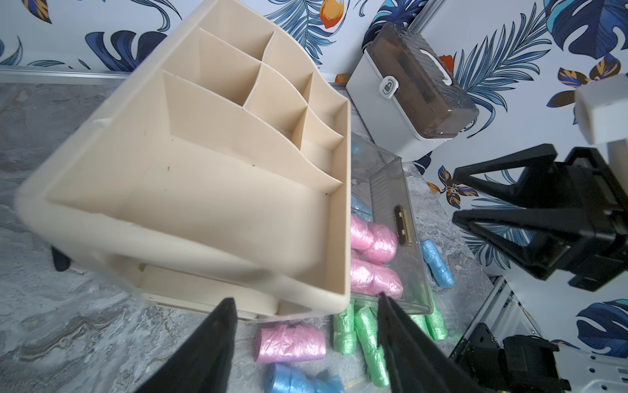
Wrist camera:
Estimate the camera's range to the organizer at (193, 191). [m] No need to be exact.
0.15
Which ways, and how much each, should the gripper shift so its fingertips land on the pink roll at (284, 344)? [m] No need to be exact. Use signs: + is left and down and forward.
0.04, 0.25, 0.12
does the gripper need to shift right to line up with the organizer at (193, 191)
no
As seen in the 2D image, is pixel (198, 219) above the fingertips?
yes
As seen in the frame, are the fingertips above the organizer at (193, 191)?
no
